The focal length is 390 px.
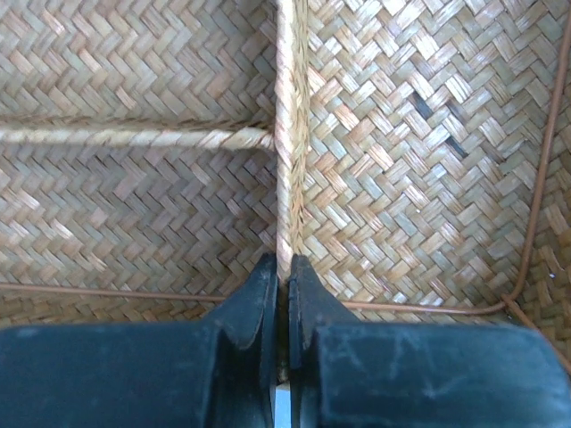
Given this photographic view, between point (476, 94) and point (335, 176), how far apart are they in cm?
6.4

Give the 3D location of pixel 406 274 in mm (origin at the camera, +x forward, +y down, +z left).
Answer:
(173, 27, -55)

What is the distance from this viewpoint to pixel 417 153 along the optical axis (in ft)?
0.526

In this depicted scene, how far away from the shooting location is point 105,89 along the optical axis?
15.9cm

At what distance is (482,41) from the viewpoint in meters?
0.144

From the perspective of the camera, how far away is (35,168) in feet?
0.566

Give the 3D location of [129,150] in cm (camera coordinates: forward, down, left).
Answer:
(16.7, -2.8, 6.7)

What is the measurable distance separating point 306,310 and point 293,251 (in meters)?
0.040

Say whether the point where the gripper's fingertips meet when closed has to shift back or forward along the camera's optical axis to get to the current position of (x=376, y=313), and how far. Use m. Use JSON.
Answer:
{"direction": "forward", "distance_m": 0.023}

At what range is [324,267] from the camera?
175 millimetres

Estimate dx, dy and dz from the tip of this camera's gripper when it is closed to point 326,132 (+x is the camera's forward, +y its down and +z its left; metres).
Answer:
(0.010, -0.052, -0.018)

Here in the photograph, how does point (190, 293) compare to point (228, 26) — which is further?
point (190, 293)

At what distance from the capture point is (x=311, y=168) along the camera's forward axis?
6.48 inches

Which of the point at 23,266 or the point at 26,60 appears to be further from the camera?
the point at 23,266

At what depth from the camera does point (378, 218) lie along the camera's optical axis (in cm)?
16.7

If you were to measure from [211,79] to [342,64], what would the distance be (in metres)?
0.052

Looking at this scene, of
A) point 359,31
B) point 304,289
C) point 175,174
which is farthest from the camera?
point 175,174

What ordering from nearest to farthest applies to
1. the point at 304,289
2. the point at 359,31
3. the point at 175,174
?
the point at 304,289 < the point at 359,31 < the point at 175,174

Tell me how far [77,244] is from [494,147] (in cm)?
19.0

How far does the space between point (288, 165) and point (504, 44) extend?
0.101 meters

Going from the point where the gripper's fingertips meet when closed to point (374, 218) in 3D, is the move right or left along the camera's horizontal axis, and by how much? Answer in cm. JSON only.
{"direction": "right", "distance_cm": 4.0}

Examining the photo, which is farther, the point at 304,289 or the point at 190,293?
the point at 190,293

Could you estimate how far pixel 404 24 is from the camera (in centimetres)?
14.6

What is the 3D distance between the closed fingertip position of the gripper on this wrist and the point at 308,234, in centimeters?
2.7

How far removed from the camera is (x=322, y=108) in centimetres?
15.7

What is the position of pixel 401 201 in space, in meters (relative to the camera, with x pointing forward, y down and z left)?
(0.165, -0.005, -0.050)

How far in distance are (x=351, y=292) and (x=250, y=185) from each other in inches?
2.65
